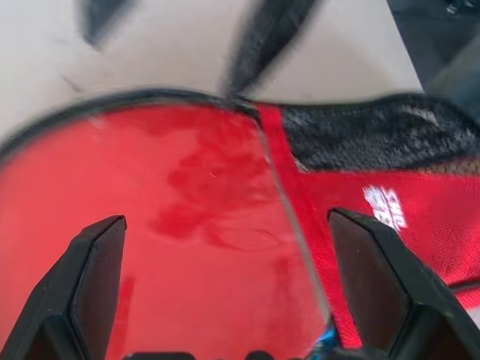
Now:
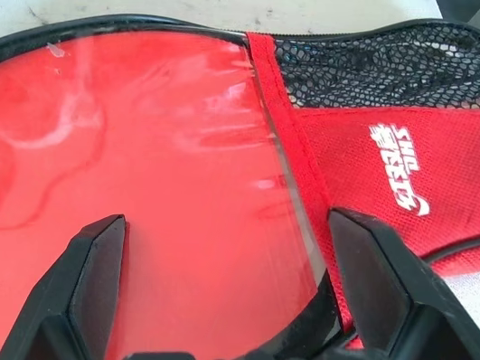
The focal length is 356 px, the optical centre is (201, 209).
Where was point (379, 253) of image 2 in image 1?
on the gripper
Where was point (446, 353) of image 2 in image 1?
on the gripper
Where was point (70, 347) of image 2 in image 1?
on the gripper
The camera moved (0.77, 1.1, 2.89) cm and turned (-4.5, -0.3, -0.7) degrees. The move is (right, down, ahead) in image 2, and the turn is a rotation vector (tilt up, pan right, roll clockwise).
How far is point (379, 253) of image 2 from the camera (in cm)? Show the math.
In image 1: it moves with the camera, so can't triangulate
Estimated depth ≈ 9.1 cm
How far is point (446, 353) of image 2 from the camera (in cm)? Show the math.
In image 1: it moves with the camera, so can't triangulate
Estimated depth ≈ 7.1 cm
